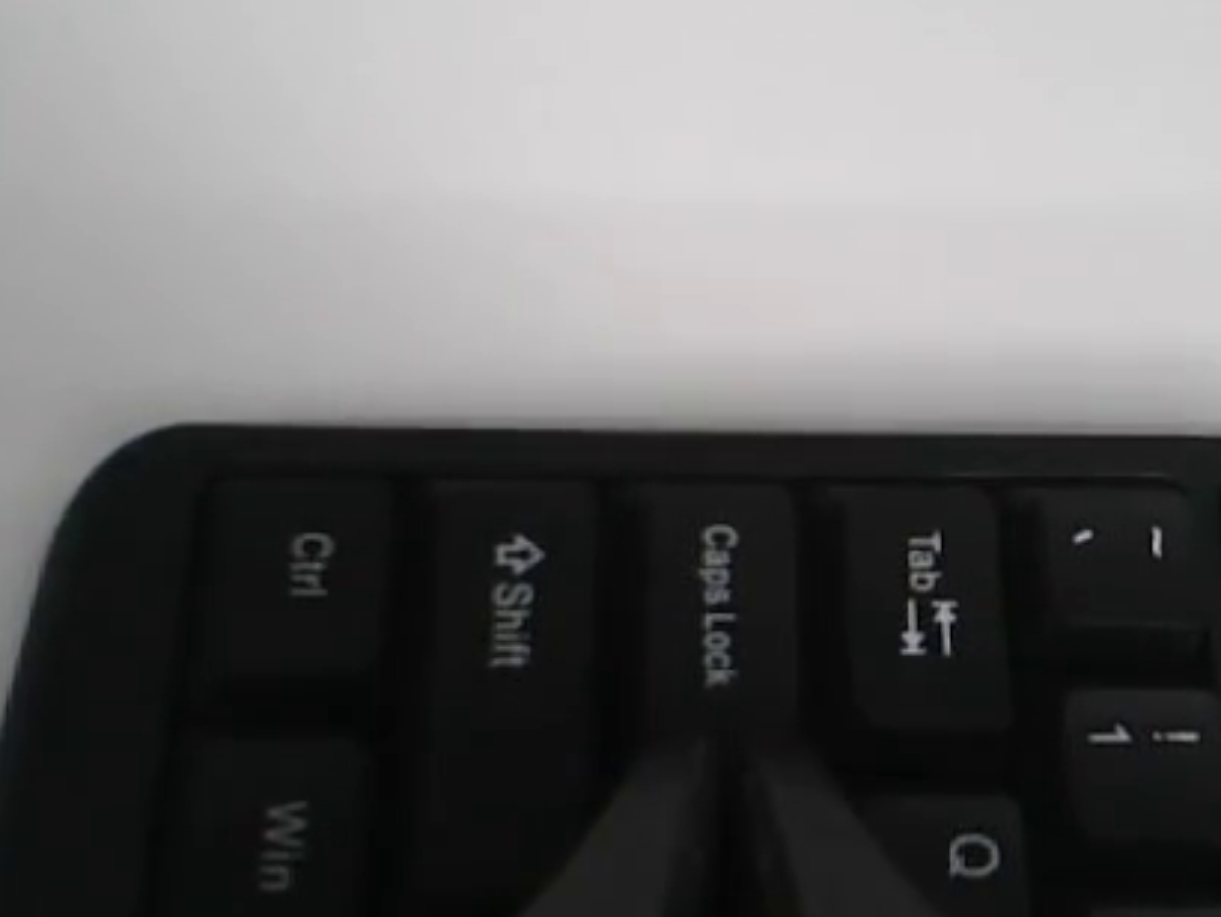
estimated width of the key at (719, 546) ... 1.4 cm
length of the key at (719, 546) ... 2.3 cm
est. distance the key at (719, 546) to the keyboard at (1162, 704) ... 4.2 cm
